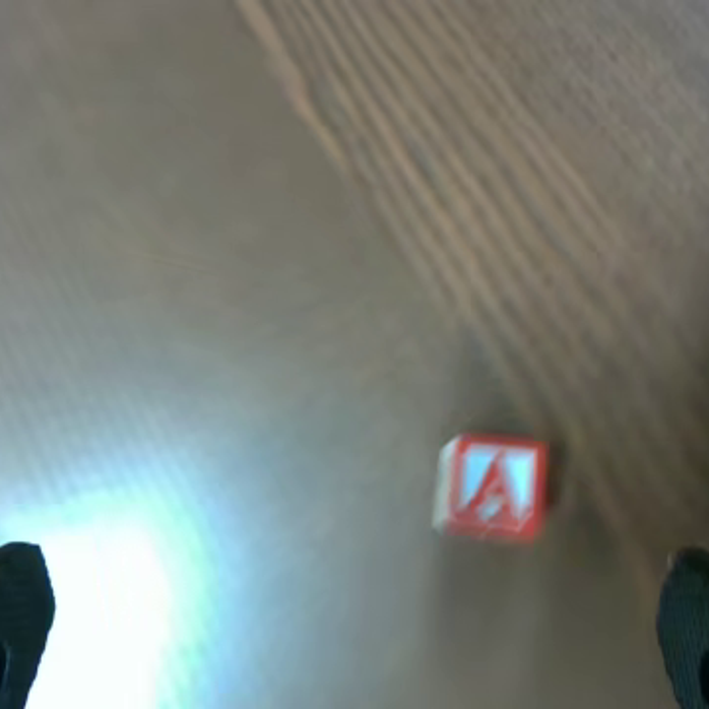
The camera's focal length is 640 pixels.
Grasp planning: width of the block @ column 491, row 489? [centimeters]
It measures about 3.5 cm.
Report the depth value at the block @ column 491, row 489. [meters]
It's roughly 0.209 m from the lens.
